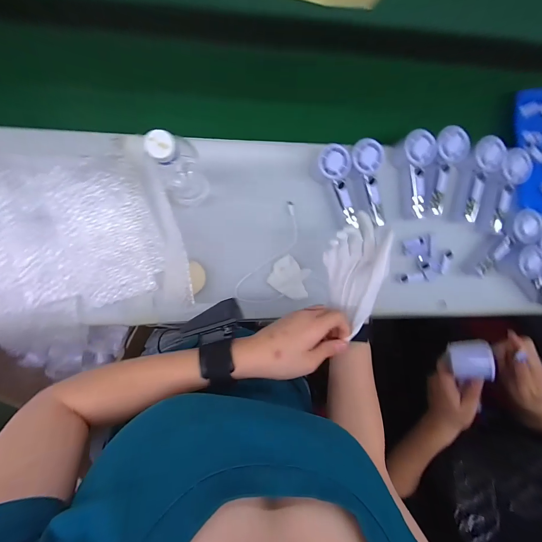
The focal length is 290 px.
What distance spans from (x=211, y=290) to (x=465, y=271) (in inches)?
19.73

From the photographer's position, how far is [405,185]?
0.542 meters

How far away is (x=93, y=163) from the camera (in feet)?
1.572

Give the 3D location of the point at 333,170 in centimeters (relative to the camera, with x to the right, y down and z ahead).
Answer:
(10.7, -17.2, 49.6)

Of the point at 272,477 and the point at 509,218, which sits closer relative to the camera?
the point at 272,477

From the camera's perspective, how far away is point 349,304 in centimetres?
37.0

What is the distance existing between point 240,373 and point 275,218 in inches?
13.04

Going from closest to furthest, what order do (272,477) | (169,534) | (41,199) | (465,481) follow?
1. (169,534)
2. (272,477)
3. (41,199)
4. (465,481)

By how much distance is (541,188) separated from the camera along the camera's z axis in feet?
1.984

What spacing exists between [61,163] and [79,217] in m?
0.089

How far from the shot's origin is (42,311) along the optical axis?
19.55 inches

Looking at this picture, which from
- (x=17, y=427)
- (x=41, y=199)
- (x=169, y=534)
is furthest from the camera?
(x=41, y=199)

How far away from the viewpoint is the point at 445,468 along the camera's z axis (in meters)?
0.584

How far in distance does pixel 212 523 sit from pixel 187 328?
192 millimetres

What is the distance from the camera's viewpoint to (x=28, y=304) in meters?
0.486

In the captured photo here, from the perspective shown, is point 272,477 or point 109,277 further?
point 109,277

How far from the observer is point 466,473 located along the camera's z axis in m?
0.553

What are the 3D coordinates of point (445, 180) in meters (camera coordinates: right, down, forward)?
(0.324, -0.167, 0.536)

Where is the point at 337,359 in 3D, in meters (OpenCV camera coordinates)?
(0.086, 0.115, 0.377)

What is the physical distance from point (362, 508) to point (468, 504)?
1.477 ft

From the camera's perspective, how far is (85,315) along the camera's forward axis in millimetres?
503

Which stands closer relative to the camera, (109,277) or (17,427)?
(17,427)

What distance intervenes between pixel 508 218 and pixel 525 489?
0.474m
